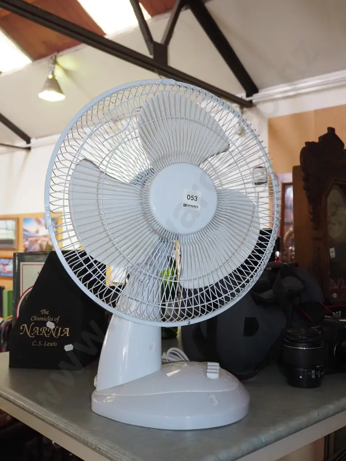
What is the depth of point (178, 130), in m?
0.623
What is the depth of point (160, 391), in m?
0.657
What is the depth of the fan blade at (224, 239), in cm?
64.2
